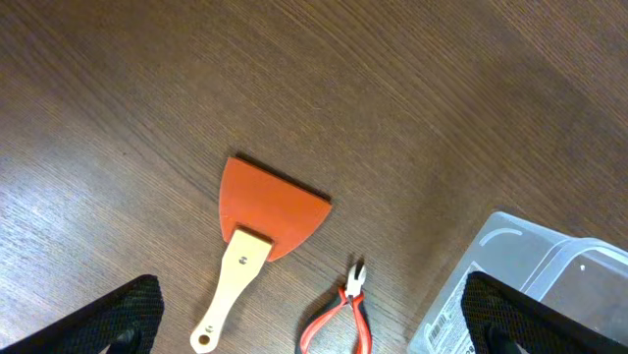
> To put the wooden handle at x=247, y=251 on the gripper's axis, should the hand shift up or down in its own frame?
For pointing at the wooden handle at x=247, y=251, the required vertical shift in the tool frame is down.
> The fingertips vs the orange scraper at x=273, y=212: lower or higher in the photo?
In the photo, the fingertips appear lower than the orange scraper at x=273, y=212.
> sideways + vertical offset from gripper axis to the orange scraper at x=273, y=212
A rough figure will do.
To line the gripper up with the orange scraper at x=273, y=212 in its own frame, it should move 4 centimeters to the left and 8 centimeters down.
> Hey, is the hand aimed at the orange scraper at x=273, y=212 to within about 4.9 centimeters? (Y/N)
N
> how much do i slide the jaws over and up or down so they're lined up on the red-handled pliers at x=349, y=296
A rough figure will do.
Correction is 3 centimeters to the right and 16 centimeters down.
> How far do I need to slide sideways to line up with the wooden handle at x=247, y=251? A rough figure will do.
For the wooden handle at x=247, y=251: 6 centimeters to the left.
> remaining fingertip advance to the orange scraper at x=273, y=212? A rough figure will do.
About 16 centimeters.
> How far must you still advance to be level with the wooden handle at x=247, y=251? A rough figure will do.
Roughly 15 centimeters ahead of the tips.
